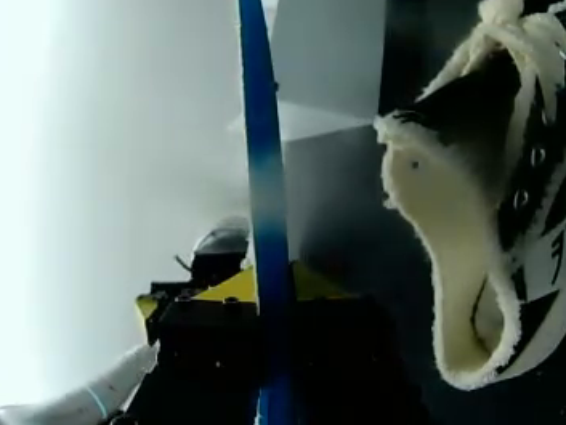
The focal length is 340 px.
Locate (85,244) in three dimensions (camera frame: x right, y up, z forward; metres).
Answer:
(-0.953, -0.197, 1.459)

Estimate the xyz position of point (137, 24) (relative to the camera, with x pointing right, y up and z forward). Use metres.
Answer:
(-0.716, 0.875, 1.341)

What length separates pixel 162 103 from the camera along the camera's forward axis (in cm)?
144.5

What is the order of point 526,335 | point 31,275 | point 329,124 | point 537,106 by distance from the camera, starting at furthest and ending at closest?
1. point 31,275
2. point 329,124
3. point 526,335
4. point 537,106

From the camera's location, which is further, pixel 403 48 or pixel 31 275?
pixel 31 275

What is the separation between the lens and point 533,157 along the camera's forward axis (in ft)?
0.326

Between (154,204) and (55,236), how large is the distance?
22.36 inches

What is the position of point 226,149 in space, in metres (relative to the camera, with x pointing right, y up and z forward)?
(-0.264, 0.290, 1.557)

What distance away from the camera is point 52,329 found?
1.466 metres

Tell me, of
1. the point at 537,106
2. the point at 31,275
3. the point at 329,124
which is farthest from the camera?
the point at 31,275

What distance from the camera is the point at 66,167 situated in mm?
1383

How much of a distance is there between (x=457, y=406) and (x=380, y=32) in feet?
1.328

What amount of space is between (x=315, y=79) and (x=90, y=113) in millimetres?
1423

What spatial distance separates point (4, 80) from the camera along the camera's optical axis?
1217mm

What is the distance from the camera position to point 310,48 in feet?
1.119

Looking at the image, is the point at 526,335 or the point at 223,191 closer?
the point at 526,335

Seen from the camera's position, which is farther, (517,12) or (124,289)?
(124,289)

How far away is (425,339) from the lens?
259 millimetres

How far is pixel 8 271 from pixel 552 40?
2.087 meters

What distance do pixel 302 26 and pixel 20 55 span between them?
1.727 m

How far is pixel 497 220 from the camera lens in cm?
10.2

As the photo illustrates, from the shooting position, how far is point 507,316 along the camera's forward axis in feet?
0.396

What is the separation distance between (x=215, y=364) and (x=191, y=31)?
1.668 m
